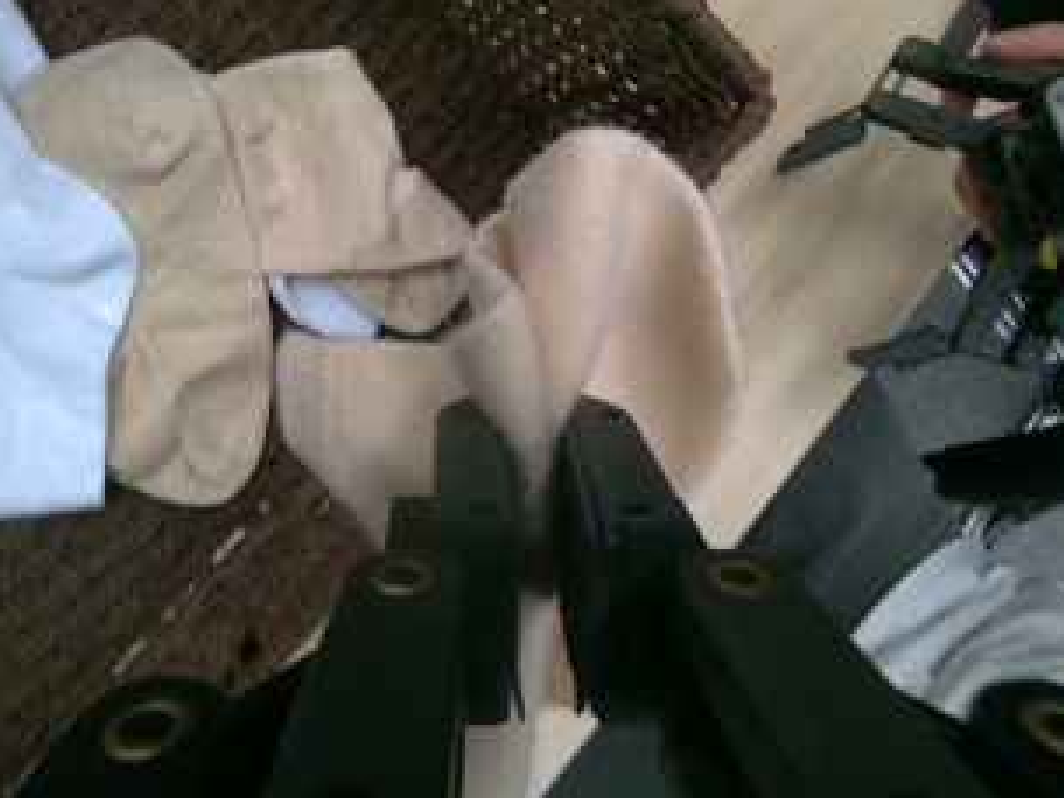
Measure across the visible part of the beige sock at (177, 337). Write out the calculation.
Physical span ≈ 16.5 cm
Opposite edges: (101, 46), (220, 500)
Apparent span = √((220 − 101)² + (500 − 46)²) = 469 px
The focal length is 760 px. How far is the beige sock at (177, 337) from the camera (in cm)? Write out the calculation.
Distance = focal length × physical span / apparent span = 760 × 16.5 / 469 = 26.7 cm
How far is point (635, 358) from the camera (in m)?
0.13
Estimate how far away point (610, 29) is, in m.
0.26
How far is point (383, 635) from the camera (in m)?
0.06
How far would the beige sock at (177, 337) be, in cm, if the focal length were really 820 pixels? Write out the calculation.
Distance = focal length × physical span / apparent span = 820 × 16.5 / 469 = 28.8 cm
